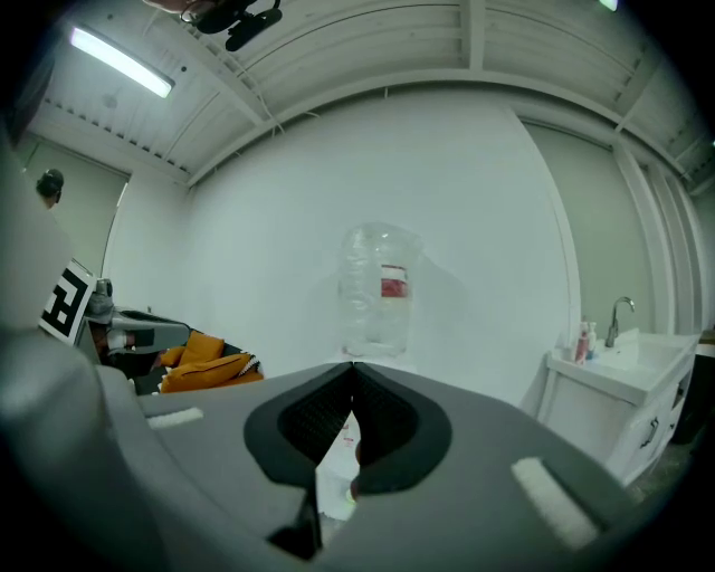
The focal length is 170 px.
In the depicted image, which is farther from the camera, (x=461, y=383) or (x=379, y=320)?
(x=461, y=383)

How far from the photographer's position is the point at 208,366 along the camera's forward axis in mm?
723

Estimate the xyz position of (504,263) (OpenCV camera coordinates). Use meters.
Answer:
(0.708, -0.084, 0.644)

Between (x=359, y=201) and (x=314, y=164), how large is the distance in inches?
21.92

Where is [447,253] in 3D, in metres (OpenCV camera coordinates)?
(0.443, -0.133, 0.743)

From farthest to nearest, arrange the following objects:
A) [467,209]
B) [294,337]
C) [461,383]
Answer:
[294,337] → [467,209] → [461,383]

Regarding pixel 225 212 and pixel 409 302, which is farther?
pixel 225 212

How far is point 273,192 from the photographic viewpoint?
48.18 inches

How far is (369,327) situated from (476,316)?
0.516 meters

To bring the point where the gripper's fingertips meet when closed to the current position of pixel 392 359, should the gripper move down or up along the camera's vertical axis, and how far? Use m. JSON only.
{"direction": "down", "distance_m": 0.212}

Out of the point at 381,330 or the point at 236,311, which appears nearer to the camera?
the point at 381,330

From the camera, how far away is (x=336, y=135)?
3.575 ft

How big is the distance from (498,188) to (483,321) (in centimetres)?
71.2

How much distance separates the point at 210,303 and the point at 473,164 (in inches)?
93.02

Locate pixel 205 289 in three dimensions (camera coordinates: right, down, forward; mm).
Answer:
(-1578, 96, 1429)

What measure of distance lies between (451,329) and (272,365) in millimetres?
1110

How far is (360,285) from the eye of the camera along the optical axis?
572mm

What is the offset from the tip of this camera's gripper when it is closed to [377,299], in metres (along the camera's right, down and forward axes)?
(0.079, 0.010, 0.443)

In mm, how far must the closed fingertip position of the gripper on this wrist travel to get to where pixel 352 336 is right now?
484

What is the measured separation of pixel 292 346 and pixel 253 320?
0.406 meters

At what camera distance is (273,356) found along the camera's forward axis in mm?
1009

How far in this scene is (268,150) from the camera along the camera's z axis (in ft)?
4.564

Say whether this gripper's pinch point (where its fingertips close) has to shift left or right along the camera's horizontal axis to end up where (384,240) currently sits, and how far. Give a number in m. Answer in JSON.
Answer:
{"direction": "right", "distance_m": 0.112}

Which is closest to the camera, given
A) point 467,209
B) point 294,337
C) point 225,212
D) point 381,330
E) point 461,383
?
point 381,330

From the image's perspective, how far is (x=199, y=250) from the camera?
5.230ft

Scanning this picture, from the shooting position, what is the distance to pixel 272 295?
1071mm

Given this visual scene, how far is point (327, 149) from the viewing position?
3.591 ft
